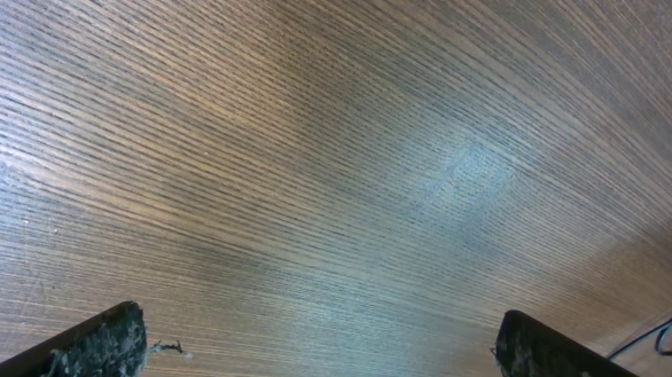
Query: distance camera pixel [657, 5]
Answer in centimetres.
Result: about 16.9 centimetres
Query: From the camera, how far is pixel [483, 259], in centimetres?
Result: about 22.7 centimetres
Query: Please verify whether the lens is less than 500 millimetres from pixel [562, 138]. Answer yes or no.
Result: yes
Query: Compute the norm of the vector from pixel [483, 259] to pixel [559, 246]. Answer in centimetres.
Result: about 5.7 centimetres
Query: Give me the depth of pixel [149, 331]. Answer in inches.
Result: about 7.2 inches
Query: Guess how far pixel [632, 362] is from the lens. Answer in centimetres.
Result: about 38.3 centimetres
